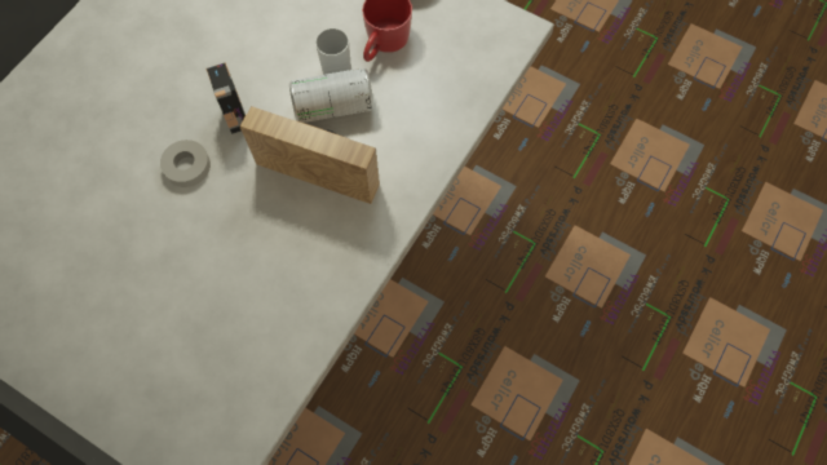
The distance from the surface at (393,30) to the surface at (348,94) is 13.3cm.
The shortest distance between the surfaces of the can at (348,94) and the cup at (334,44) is 1.1cm.
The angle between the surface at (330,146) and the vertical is 90°.
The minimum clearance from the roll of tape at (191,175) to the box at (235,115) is 4.9cm.
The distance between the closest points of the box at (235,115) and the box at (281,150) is 4.0cm.
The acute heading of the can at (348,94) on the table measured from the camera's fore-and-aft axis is 79°.
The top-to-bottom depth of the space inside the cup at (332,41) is 6.5cm.
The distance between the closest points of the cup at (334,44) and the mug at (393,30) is 2.0cm.
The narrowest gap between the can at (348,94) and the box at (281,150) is 4.3cm.
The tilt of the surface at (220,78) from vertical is 90°.
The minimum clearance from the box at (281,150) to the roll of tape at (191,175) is 6.9cm.
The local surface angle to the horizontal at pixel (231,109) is 90°.
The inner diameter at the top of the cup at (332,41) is 4.9cm.
